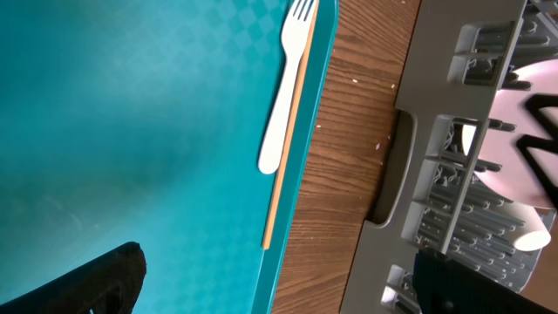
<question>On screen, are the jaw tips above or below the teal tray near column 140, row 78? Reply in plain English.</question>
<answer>The jaw tips appear below the teal tray near column 140, row 78 in the photo.</answer>
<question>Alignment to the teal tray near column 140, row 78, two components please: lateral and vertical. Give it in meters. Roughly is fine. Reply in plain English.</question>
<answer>Move 0.09 m to the left and 0.04 m up to align with the teal tray.</answer>
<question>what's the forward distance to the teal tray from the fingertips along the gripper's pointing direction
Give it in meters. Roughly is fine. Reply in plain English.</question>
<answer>0.12 m from the fingertips.</answer>
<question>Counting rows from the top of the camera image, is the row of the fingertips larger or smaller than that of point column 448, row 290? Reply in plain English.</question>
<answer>The row number is smaller for the fingertips.</answer>
